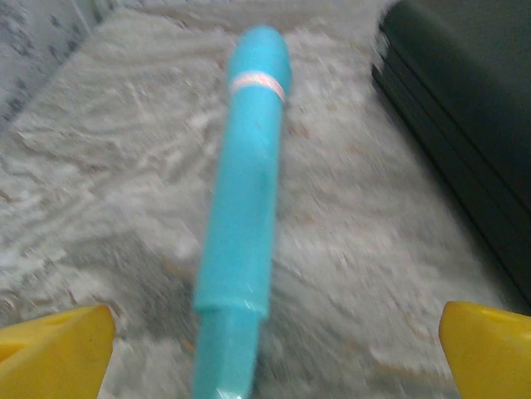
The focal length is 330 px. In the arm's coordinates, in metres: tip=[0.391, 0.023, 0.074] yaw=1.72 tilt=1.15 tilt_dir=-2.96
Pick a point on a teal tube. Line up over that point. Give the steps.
Teal tube: at (245, 216)
Where the gripper would land: (283, 370)
Offset right in the picture ≈ -0.015 m
Offset up in the picture ≈ 0.057 m
Picture right, in the arm's axes = (cos(yaw), sin(yaw)) = (cos(1.72), sin(1.72)) = (-0.149, 0.989)
Picture up, in the arm's axes = (-sin(yaw), cos(yaw)) = (-0.989, -0.149)
Move = offset right × picture right + offset up × picture up = -0.015 × (-0.149, 0.989) + 0.057 × (-0.989, -0.149) = (-0.054, -0.023) m
New position = tip + move = (0.391, 0.023) + (-0.054, -0.023) = (0.337, 0.000) m
Length of the move = √((-0.054)² + (-0.023)²) = 0.059 m
Lined up already (within 0.02 m)? 0.059 ≥ 0.02, so no
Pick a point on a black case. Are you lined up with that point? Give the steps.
Black case: at (465, 125)
Where the gripper would land: (283, 370)
Offset right in the picture ≈ 0.086 m
Offset up in the picture ≈ 0.085 m
Picture right, in the arm's axes = (cos(yaw), sin(yaw)) = (cos(1.72), sin(1.72)) = (-0.149, 0.989)
Picture up, in the arm's axes = (-sin(yaw), cos(yaw)) = (-0.989, -0.149)
Move = offset right × picture right + offset up × picture up = 0.086 × (-0.149, 0.989) + 0.085 × (-0.989, -0.149) = (-0.097, 0.072) m
New position = tip + move = (0.391, 0.023) + (-0.097, 0.072) = (0.294, 0.095) m
Length of the move = √((-0.097)² + 0.072²) = 0.121 m
Lined up (within 0.02 m)? 0.121 ≥ 0.02, so no
